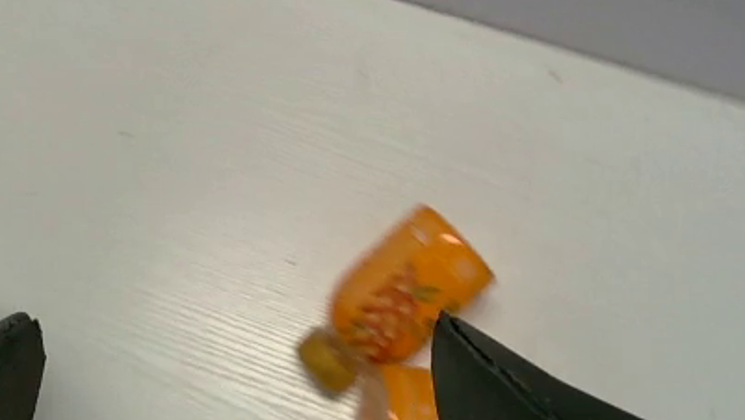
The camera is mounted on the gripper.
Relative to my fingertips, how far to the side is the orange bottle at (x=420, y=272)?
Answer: Right: 9.1 centimeters.
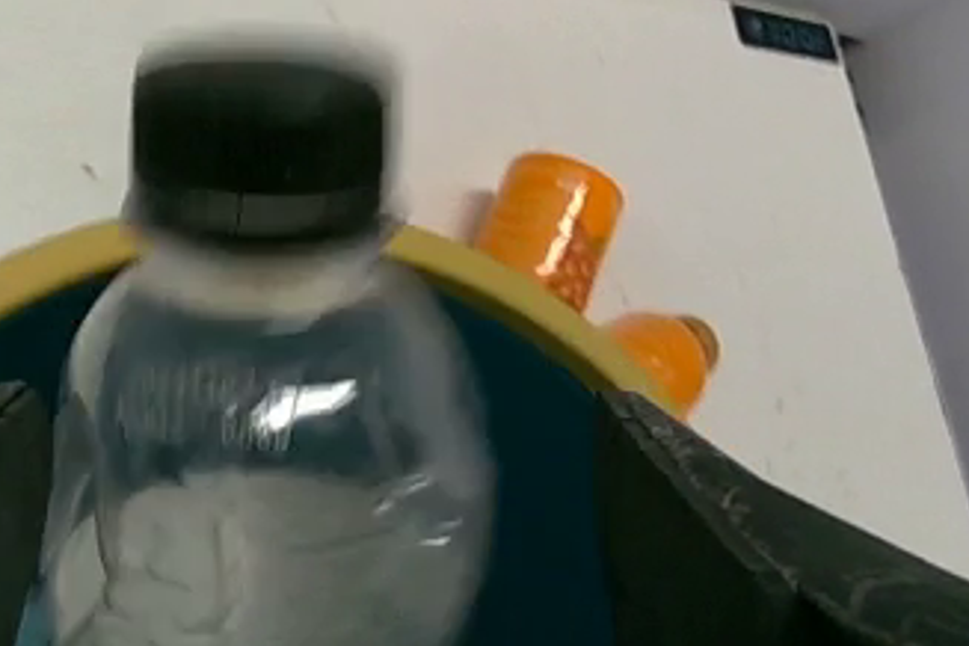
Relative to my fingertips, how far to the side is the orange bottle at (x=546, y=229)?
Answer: Right: 9.7 centimeters.
